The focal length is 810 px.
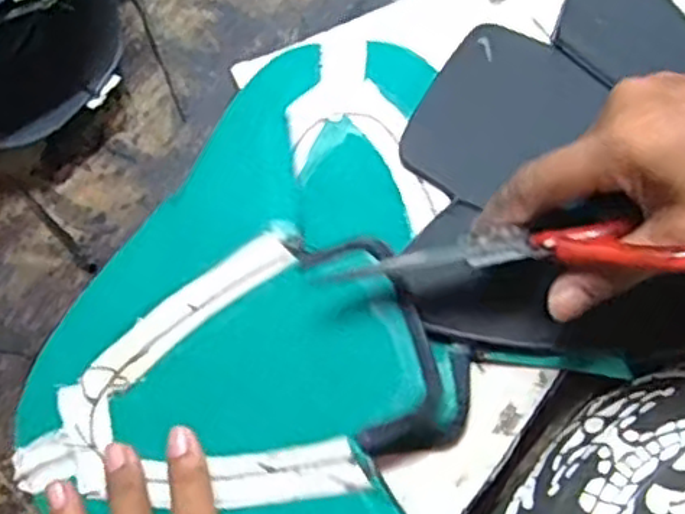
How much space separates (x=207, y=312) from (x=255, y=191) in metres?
0.06

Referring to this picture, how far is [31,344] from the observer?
39.8 cm

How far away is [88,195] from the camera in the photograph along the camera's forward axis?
41.9 centimetres

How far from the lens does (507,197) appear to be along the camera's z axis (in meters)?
0.33

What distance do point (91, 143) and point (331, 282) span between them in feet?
0.53

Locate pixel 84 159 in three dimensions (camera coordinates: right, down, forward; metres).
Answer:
(-0.132, -0.049, 0.426)

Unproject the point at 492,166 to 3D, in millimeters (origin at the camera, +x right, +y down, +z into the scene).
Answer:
(70, -42, 374)

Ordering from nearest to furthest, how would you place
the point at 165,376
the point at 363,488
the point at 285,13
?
1. the point at 363,488
2. the point at 165,376
3. the point at 285,13

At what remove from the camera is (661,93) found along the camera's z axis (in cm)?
29.3

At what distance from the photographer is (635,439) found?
0.32 m

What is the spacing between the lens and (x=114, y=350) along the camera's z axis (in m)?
0.37

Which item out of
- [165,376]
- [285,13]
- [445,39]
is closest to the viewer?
[165,376]

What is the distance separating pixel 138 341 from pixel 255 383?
0.204 feet

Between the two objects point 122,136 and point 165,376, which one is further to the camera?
point 122,136

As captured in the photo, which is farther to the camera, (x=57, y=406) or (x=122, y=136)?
(x=122, y=136)

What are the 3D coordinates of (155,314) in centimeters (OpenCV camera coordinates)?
(-8.5, 2.6, 37.4)

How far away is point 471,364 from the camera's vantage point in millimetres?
354

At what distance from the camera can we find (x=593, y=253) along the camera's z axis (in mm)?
298

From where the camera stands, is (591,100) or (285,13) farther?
(285,13)

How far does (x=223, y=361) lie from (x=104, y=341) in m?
0.06

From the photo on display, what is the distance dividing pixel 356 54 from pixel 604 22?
0.12 meters

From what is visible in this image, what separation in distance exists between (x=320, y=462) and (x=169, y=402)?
0.07 metres

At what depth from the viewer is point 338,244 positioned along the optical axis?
36.7 centimetres
